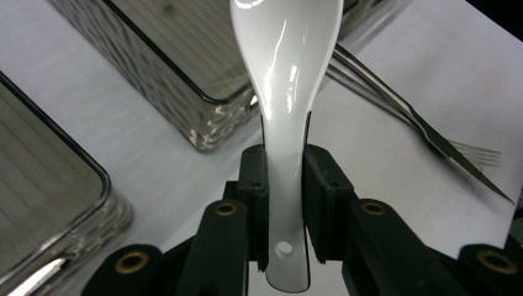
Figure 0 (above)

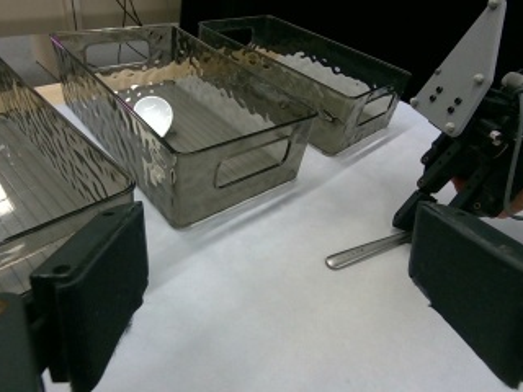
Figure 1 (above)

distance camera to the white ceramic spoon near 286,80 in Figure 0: 87 mm
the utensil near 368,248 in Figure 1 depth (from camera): 315 mm
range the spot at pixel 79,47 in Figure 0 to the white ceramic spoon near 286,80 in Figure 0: 205 mm
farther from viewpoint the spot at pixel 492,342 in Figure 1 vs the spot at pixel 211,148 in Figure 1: the spot at pixel 211,148 in Figure 1
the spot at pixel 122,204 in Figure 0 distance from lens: 169 mm
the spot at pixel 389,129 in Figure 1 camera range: 505 mm
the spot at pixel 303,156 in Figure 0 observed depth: 89 mm
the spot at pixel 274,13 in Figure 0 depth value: 86 mm
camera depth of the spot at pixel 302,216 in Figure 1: 335 mm
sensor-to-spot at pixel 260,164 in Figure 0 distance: 81 mm
